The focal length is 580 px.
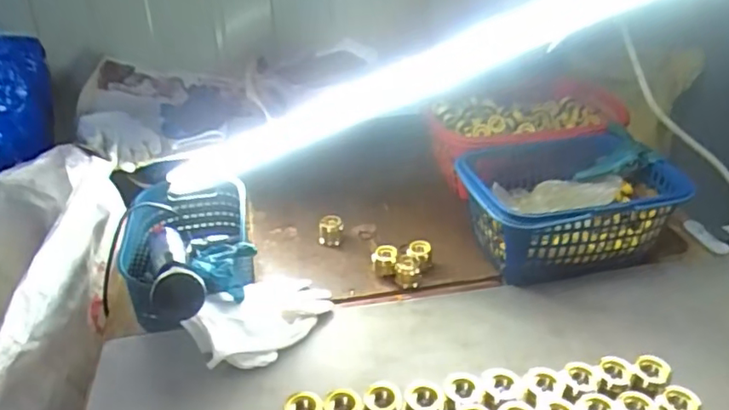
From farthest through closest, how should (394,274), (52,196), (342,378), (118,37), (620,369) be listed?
(118,37) → (52,196) → (394,274) → (342,378) → (620,369)

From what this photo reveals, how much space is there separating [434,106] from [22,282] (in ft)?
1.808

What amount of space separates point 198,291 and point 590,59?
79.6 cm

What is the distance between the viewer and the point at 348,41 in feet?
3.109

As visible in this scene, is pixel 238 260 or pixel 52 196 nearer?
pixel 238 260

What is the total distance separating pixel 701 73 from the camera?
1.122 m

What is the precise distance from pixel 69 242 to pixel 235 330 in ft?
0.713

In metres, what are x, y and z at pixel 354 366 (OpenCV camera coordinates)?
(-0.010, 0.164, 0.588)

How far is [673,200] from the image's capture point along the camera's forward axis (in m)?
0.645

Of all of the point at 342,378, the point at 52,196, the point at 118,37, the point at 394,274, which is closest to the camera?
the point at 342,378

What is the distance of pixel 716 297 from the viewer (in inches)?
25.47

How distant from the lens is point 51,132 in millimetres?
859

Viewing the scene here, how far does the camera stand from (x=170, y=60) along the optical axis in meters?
1.012

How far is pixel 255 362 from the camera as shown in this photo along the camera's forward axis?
57.4 cm

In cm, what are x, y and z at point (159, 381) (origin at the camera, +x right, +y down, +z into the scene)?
(-19.9, 17.2, 56.2)

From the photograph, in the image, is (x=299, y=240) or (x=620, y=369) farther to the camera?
(x=299, y=240)

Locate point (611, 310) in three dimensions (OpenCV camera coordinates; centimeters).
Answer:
(26.8, 11.5, 63.0)

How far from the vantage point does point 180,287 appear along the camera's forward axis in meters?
0.528

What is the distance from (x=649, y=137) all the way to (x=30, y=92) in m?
1.017

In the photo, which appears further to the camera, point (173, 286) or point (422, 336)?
point (422, 336)

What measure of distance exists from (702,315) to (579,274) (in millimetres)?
131

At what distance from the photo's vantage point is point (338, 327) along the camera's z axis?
0.633 metres

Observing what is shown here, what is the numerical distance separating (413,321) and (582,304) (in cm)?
18.9
